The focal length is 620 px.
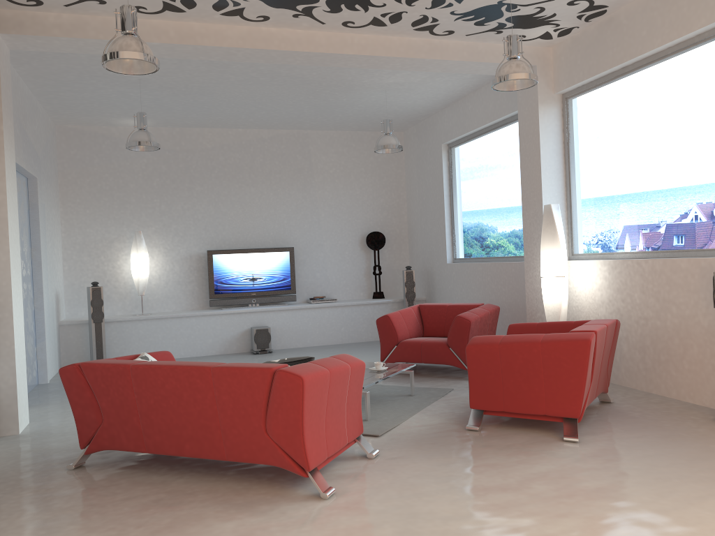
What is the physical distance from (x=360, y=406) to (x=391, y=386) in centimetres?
215

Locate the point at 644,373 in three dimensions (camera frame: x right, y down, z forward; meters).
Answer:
(2.60, 0.96, 5.60)

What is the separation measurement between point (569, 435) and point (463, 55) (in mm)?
3949

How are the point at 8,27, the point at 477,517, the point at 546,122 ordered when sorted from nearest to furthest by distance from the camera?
the point at 477,517
the point at 8,27
the point at 546,122

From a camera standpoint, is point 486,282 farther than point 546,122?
Yes

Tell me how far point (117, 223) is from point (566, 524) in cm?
812

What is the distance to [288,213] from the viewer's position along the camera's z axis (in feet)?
33.3

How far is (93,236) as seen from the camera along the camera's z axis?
30.4ft

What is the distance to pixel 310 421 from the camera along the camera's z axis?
11.4ft

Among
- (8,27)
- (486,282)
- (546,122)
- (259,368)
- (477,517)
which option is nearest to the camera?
(477,517)

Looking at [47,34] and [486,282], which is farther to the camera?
[486,282]

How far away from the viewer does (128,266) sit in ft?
30.9

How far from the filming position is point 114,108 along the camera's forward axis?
8.33 metres

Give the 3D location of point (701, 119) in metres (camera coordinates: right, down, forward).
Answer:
(2.80, -1.21, 5.05)

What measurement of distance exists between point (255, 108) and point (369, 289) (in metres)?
3.60

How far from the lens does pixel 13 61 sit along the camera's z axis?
633cm

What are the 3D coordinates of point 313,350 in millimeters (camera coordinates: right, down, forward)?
(-652, 1225, 9248)

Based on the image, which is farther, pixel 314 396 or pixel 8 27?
pixel 8 27

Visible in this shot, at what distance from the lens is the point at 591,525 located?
9.60ft

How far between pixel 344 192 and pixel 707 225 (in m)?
6.28

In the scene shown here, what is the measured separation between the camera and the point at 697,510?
304cm

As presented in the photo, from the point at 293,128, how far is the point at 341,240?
1996mm

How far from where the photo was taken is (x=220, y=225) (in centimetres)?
982
